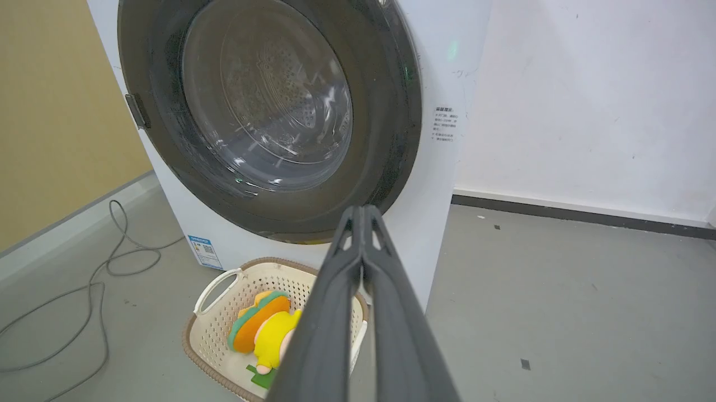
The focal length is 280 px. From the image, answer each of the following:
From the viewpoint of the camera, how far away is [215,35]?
16.23 inches

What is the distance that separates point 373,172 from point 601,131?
2.527 feet

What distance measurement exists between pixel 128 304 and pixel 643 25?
143.5cm

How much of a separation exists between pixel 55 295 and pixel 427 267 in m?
0.989

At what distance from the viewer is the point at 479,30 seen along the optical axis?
303mm

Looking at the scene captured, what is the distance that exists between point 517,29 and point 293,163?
2.154ft

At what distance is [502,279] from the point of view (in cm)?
73.8

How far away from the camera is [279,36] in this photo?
15.50 inches

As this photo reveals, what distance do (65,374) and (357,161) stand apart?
2.509 feet

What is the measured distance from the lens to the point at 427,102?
14.17 inches

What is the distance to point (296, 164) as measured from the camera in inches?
20.37

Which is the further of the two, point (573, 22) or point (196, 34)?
point (573, 22)

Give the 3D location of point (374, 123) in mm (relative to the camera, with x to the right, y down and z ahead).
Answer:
(24, -102, 361)

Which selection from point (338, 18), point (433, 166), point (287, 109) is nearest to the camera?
point (338, 18)

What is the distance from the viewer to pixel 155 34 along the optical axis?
394 millimetres

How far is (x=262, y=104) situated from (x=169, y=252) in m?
0.644

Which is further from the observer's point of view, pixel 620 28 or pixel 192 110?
pixel 620 28

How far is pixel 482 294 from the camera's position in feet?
2.299

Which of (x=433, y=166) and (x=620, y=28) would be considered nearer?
(x=433, y=166)

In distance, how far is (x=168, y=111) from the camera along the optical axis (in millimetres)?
467

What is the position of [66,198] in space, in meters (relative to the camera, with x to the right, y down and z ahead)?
(-0.959, -0.006, 0.863)

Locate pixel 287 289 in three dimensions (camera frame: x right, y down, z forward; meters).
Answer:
(-0.157, 0.204, 0.622)

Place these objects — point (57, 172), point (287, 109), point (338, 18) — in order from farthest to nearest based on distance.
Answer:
point (57, 172) → point (287, 109) → point (338, 18)
